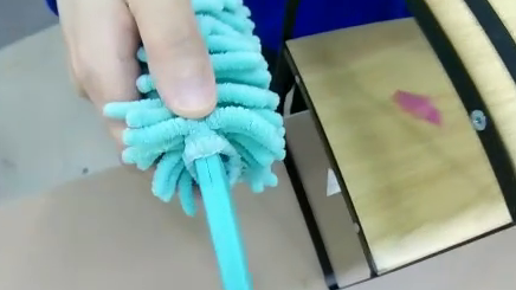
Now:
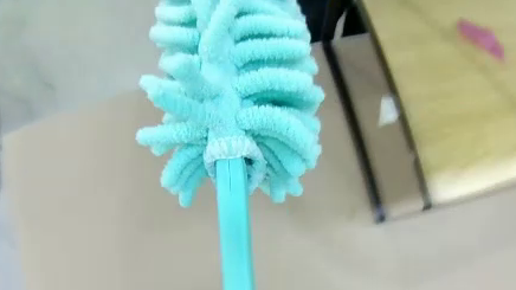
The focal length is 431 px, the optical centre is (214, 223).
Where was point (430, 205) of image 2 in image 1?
[376, 272]
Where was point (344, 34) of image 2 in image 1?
[292, 113]
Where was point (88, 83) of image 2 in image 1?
[46, 161]
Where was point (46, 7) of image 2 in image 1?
[6, 84]
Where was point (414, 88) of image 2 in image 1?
[354, 162]
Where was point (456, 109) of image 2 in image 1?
[395, 178]
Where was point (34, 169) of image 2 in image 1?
out of view
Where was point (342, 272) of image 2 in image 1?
out of view
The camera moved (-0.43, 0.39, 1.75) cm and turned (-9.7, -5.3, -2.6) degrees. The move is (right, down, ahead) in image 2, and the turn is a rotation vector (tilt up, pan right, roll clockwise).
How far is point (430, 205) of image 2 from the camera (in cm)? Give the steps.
Match in image 1: (376, 272)
Lens distortion: too large to triangulate
Depth by eye ≈ 26.3 cm
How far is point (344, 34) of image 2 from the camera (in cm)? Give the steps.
Match in image 1: (292, 113)
Lens distortion: too large to triangulate
Depth by eye ≈ 44.0 cm
